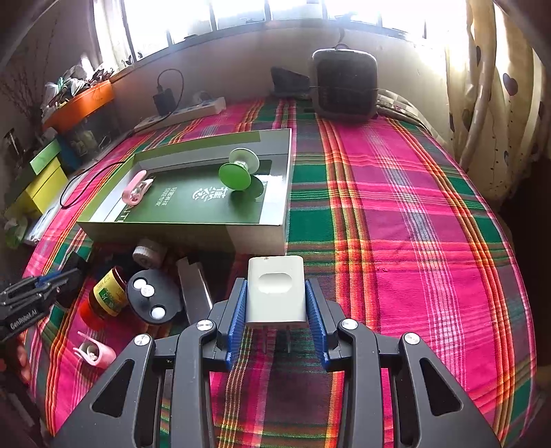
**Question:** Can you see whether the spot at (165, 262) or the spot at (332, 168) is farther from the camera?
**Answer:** The spot at (332, 168)

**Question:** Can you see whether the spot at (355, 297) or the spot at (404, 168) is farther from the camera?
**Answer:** The spot at (404, 168)

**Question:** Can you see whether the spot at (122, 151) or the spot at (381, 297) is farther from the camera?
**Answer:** The spot at (122, 151)

